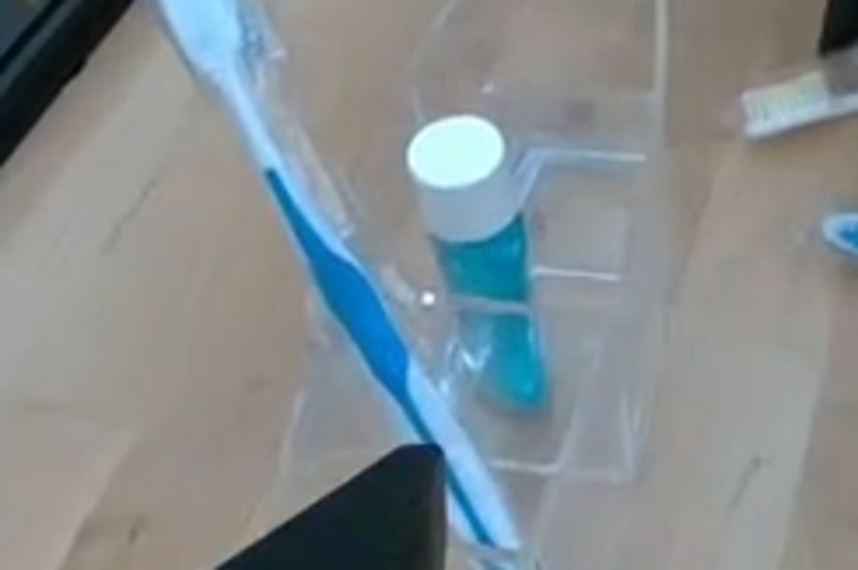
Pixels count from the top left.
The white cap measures 2.1 centimetres across.
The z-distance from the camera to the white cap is 25.4 centimetres.
